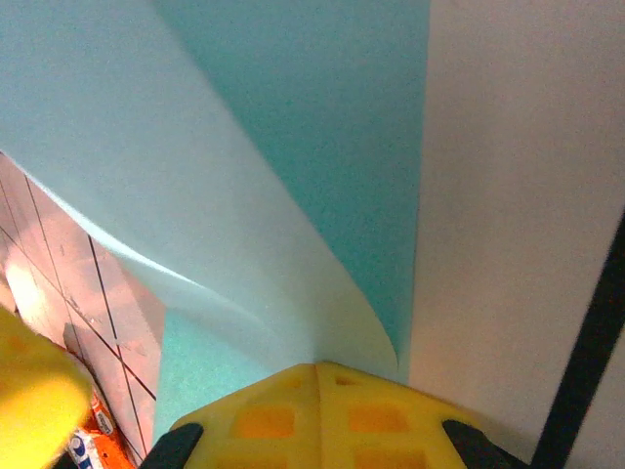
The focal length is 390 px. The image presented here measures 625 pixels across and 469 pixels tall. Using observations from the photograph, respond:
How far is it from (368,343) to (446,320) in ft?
0.062

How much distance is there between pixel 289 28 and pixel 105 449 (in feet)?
1.049

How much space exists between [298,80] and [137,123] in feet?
0.230

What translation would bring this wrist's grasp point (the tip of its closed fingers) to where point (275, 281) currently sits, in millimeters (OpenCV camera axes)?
(-11, -24, -2)

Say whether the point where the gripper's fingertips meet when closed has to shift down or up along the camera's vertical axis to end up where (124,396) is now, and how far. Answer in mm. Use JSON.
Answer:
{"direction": "down", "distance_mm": 68}

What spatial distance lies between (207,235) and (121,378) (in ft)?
0.605

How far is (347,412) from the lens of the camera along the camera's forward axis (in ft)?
0.219

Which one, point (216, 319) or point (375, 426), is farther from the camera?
point (216, 319)

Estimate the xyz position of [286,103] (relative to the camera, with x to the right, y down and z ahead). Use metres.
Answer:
(-0.005, -0.025, 0.070)

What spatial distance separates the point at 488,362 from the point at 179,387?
0.407ft

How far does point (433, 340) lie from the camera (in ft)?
0.214

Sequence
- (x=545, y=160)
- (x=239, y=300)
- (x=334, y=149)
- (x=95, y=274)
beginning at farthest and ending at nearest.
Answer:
(x=95, y=274) > (x=239, y=300) > (x=334, y=149) > (x=545, y=160)

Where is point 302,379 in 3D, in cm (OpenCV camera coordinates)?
(-0.2, 2.9, 7.9)

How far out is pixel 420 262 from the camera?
0.061 metres

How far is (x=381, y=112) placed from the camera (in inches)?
2.27

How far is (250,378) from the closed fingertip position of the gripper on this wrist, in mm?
31

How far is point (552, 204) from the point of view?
0.046 metres

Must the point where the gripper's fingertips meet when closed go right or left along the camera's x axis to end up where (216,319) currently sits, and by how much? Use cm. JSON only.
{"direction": "left", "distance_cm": 3.2}

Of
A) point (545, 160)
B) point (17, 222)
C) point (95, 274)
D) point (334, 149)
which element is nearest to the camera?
point (545, 160)

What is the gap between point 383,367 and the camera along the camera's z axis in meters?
0.076

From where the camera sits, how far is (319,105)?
65 millimetres

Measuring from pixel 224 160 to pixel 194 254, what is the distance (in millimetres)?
36

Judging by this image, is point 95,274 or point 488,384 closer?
point 488,384

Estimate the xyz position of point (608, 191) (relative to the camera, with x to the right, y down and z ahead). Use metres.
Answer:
(0.033, -0.005, 0.042)

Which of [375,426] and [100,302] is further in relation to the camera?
[100,302]

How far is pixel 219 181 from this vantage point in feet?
0.307

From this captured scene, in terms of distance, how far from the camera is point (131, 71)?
0.352 feet
